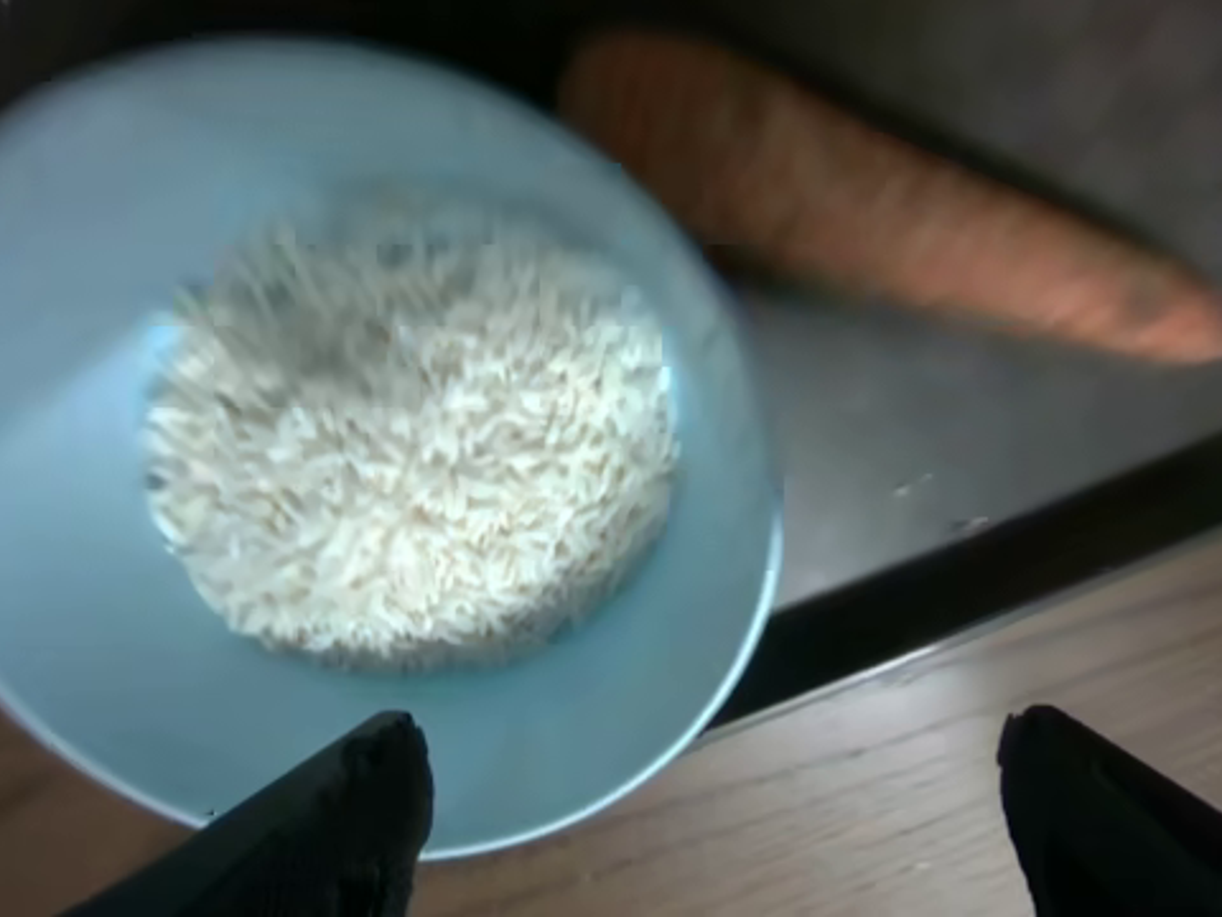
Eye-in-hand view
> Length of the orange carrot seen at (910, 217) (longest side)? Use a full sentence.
Judging from the image, the orange carrot seen at (910, 217) is about 12.5 centimeters long.
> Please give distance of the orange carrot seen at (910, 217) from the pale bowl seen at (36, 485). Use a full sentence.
The straight-line distance between the orange carrot seen at (910, 217) and the pale bowl seen at (36, 485) is 14.6 centimeters.
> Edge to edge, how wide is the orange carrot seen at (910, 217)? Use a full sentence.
To grasp the orange carrot seen at (910, 217), the gripper must open about 2.5 centimeters.
